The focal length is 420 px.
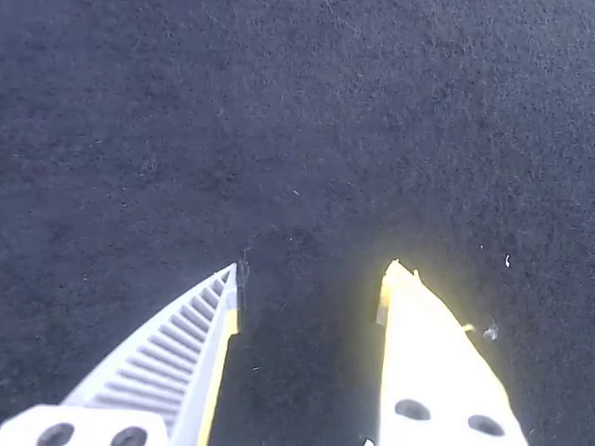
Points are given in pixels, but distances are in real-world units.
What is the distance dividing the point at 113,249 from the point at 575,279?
0.763ft

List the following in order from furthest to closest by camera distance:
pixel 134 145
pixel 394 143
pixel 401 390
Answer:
1. pixel 394 143
2. pixel 134 145
3. pixel 401 390

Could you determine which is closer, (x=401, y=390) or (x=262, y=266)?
(x=401, y=390)

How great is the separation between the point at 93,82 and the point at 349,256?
117 millimetres

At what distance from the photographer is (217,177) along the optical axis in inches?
6.29

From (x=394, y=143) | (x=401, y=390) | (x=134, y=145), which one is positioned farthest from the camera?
(x=394, y=143)

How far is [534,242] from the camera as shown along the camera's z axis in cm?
21.7

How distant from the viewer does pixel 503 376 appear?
21.6cm

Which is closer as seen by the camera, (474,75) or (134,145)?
(134,145)

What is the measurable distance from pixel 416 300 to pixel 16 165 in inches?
5.18

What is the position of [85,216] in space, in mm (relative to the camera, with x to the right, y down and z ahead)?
(-70, -1, 146)

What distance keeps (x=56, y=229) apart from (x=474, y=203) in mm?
177

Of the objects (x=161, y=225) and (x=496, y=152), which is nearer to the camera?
(x=161, y=225)

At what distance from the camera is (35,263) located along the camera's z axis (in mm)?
142

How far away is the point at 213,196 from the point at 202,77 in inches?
1.72

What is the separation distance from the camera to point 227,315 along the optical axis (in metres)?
0.114

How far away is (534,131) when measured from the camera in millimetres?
212

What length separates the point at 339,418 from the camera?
0.184m

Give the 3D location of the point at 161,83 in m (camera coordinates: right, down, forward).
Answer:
(-0.045, -0.048, 0.151)

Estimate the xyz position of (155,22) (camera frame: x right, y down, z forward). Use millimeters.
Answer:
(-46, -69, 149)

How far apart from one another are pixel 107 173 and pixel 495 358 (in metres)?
0.199

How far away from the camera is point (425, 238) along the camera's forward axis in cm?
19.3

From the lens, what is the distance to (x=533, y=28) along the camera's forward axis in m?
0.209
